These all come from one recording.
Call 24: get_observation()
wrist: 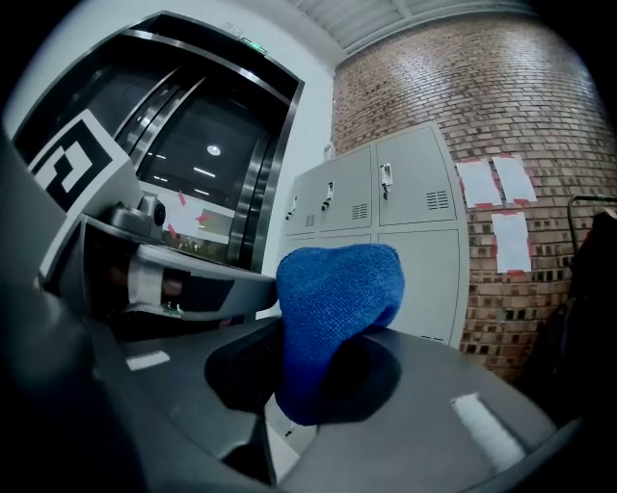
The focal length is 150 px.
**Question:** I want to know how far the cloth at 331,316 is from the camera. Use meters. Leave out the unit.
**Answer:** 0.066

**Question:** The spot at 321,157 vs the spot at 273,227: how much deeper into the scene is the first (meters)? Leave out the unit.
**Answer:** 0.405

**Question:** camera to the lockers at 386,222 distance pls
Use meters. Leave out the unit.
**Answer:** 0.489

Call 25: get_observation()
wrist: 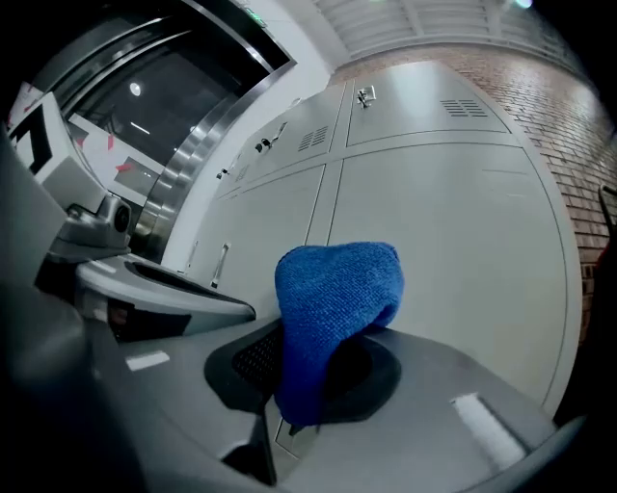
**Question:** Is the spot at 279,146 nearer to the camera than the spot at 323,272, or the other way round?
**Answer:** spot at 323,272

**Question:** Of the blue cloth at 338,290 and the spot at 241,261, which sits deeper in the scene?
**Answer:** spot at 241,261

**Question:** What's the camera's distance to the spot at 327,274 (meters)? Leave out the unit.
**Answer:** 0.080

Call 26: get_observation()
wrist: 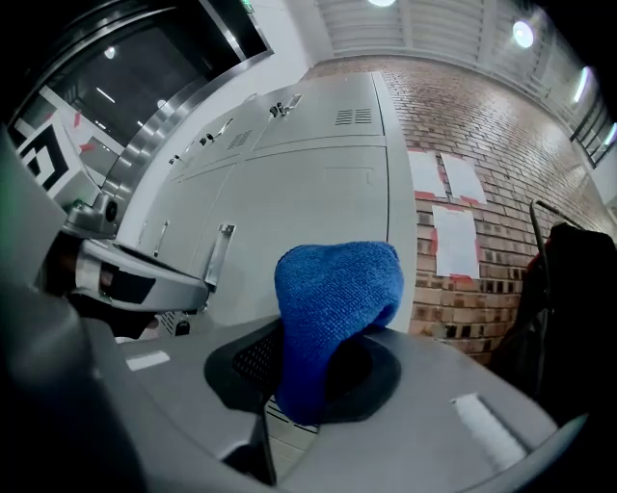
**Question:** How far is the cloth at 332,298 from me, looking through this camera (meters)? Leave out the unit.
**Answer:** 0.073

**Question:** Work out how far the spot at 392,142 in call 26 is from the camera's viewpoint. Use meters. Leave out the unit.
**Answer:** 0.170

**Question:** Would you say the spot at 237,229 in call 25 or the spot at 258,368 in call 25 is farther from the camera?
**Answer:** spot at 237,229 in call 25

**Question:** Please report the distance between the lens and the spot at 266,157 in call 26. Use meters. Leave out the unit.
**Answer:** 0.244

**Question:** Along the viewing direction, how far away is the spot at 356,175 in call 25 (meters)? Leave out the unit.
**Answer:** 0.177

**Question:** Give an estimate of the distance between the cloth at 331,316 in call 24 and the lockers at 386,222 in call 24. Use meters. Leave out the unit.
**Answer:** 0.515

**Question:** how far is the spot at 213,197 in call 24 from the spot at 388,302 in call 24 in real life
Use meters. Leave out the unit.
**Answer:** 1.096

